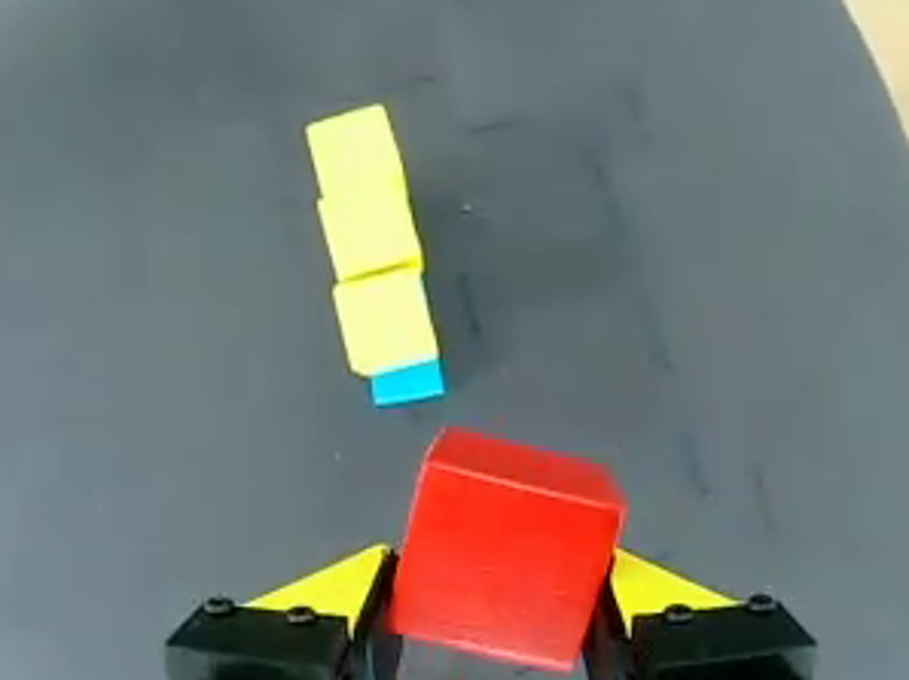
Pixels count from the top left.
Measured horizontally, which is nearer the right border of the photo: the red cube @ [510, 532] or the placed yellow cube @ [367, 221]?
the red cube

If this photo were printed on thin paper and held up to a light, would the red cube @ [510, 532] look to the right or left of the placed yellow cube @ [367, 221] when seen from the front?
right

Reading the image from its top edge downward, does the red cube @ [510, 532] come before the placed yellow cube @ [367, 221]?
no

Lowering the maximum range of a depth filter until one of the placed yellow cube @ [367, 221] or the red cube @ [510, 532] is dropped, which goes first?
the placed yellow cube

